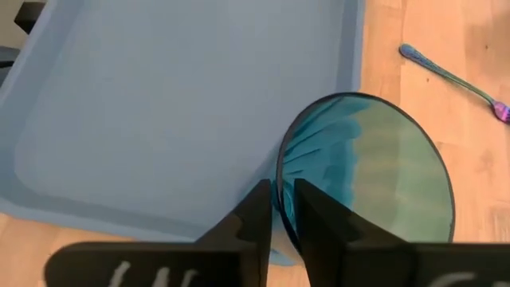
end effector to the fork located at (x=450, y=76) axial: 9.4 inches.
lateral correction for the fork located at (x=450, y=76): 9.3 inches right.
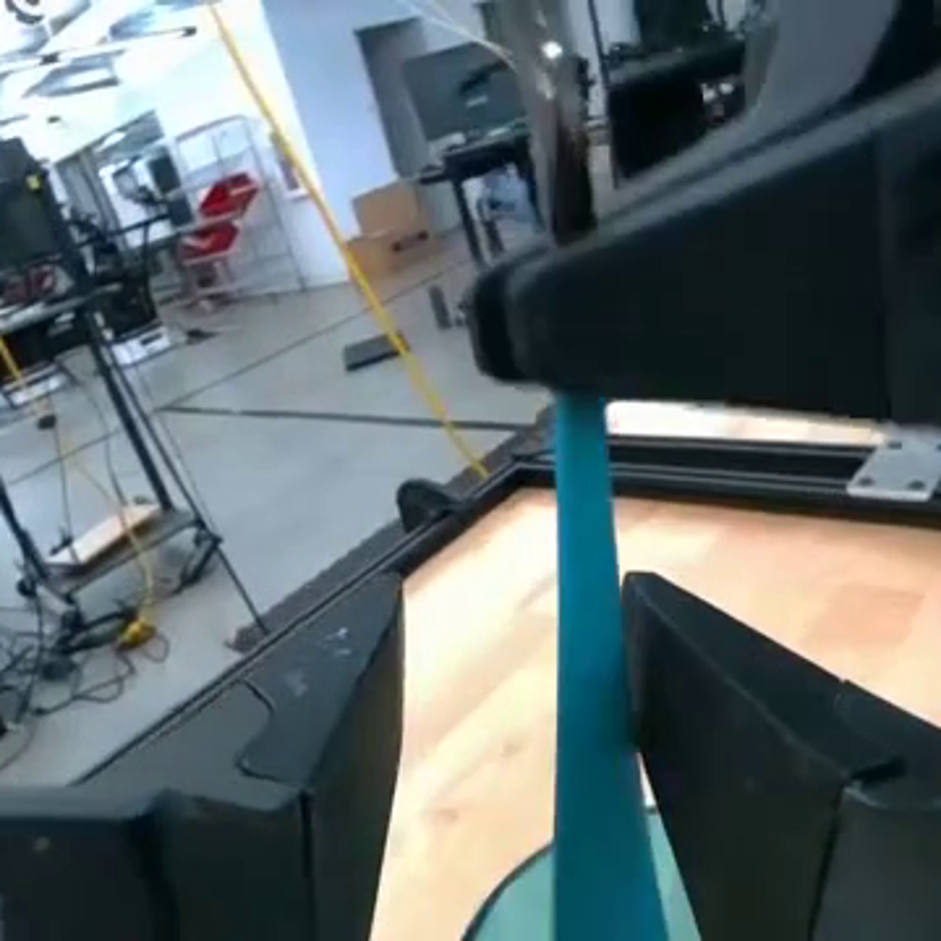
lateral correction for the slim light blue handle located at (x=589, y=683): 0.3 inches right.
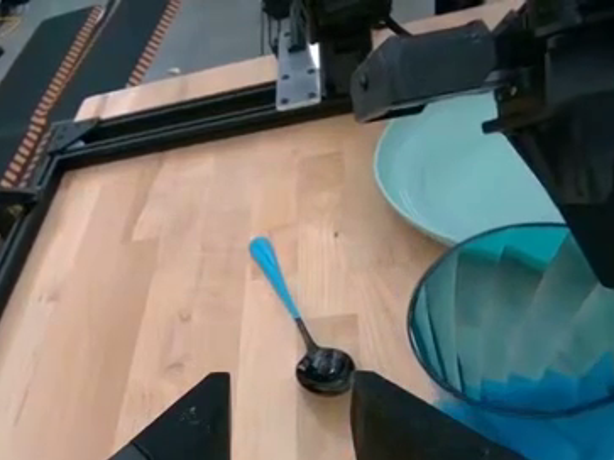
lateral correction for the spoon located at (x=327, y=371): 2.0 inches right.
